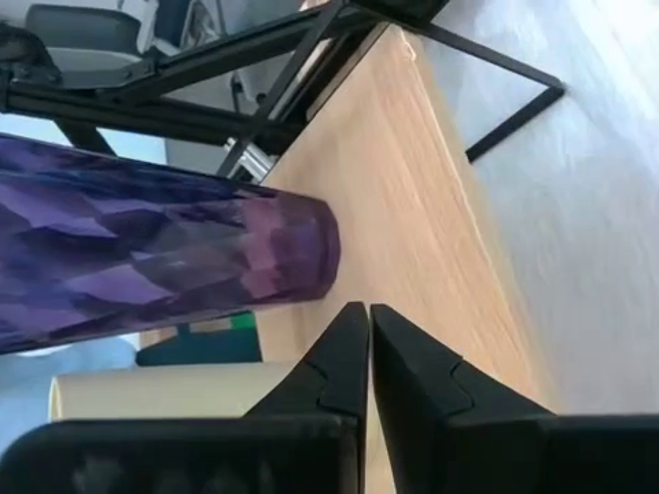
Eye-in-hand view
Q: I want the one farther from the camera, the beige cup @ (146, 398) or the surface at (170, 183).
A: The farther one is the surface at (170, 183).
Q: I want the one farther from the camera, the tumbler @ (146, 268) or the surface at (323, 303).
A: The farther one is the surface at (323, 303).
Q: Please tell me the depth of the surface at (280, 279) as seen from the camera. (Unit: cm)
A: Roughly 22.8 centimeters.
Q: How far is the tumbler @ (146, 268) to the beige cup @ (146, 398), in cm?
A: About 5.4 centimeters apart.
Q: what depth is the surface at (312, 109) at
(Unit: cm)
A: Close to 48.4 centimeters.
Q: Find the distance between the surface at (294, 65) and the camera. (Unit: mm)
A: Around 214 millimeters.
